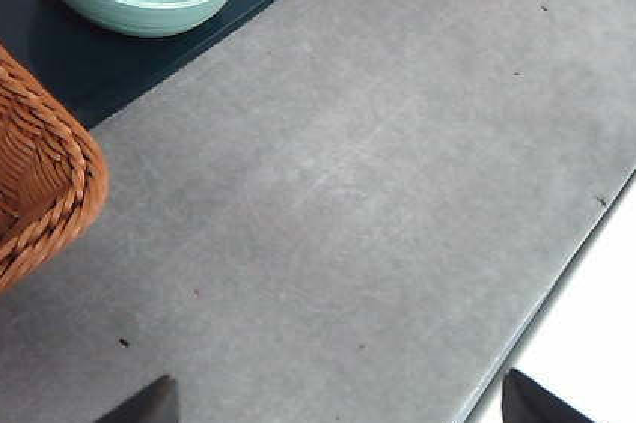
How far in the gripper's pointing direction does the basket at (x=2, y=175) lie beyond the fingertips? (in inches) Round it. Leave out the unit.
8
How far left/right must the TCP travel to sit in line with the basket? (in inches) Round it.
left by 6
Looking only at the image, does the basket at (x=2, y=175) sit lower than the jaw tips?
no
